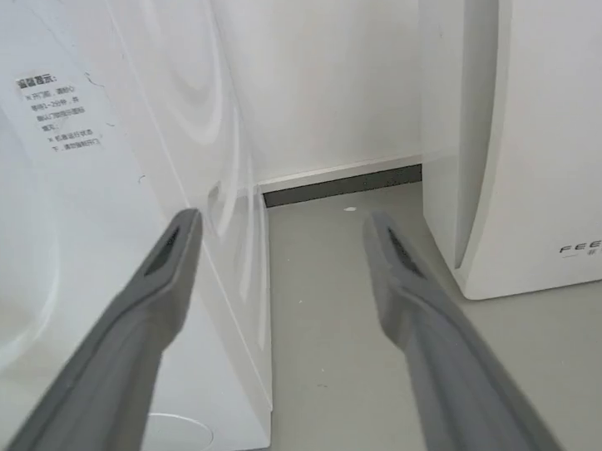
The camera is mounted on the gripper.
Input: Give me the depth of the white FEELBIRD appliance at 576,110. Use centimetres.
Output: 42.1 centimetres
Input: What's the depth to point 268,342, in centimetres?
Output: 61.7 centimetres
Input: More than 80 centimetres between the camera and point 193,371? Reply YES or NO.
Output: NO
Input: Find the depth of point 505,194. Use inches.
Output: 19.3 inches
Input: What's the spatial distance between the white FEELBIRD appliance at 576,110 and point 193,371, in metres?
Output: 0.462 metres
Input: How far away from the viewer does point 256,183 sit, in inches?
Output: 32.0 inches
